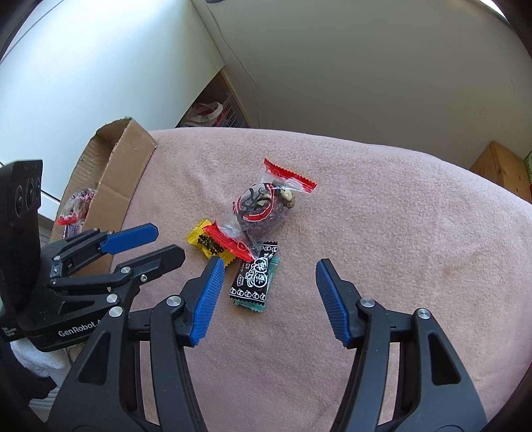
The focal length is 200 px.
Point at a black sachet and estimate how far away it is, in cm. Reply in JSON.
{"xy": [254, 277], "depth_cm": 15.0}
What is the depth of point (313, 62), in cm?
45.2
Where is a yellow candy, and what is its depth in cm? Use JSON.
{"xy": [208, 244], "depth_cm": 17.8}
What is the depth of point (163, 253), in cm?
12.7
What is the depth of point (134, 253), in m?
0.208
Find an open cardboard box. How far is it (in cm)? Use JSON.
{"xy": [123, 160], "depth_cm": 21.5}
